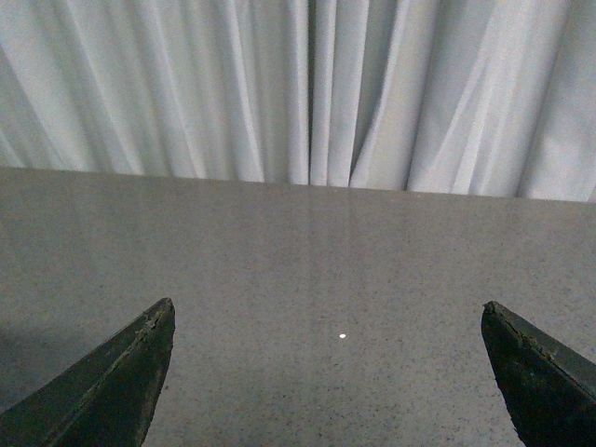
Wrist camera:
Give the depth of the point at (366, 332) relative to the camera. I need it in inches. about 15.2 inches
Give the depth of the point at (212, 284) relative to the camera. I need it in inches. about 18.0 inches
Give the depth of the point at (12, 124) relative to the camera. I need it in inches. about 28.9 inches
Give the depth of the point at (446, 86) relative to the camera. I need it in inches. about 20.9 inches
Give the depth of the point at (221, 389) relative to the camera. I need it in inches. about 13.1 inches
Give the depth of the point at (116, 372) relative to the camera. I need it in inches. about 2.8 inches
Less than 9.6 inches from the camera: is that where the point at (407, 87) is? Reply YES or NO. NO
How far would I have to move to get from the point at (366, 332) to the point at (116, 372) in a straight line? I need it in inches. about 13.5 inches
